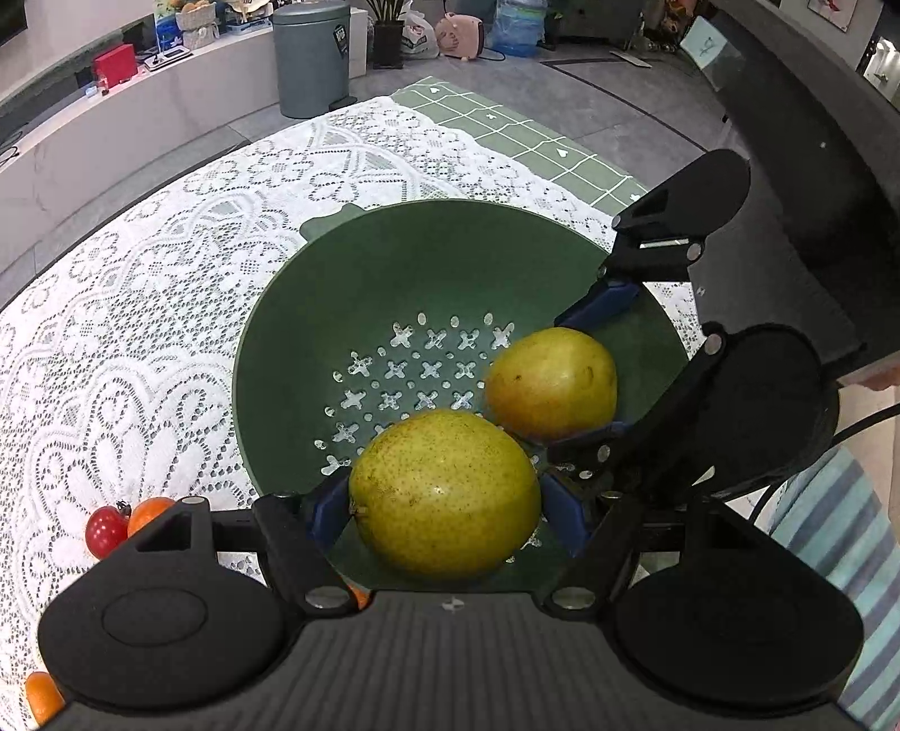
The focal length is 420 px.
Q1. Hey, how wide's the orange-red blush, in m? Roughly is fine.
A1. 0.07 m.

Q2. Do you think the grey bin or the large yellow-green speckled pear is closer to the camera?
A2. The large yellow-green speckled pear.

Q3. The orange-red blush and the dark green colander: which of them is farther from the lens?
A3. The dark green colander.

